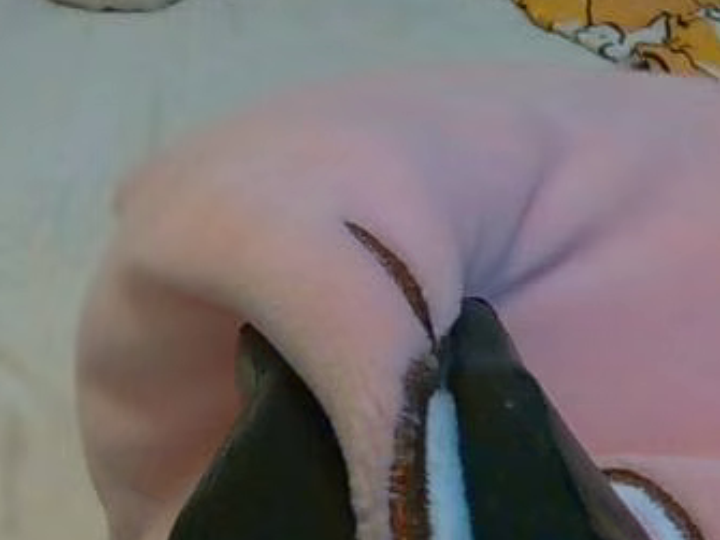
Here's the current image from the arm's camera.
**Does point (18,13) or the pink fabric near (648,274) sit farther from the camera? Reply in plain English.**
In this photo, of point (18,13) and the pink fabric near (648,274), the more distant one is point (18,13).

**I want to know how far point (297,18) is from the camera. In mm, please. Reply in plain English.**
The camera sees point (297,18) at a depth of 989 mm.

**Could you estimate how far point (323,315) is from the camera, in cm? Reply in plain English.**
The estimated depth of point (323,315) from the camera is 7.1 cm.

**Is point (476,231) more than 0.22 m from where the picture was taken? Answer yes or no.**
No

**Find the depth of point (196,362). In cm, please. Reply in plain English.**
The distance between the lens and point (196,362) is 10.6 cm.

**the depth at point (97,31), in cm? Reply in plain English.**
In camera coordinates, point (97,31) has a depth of 94.2 cm.

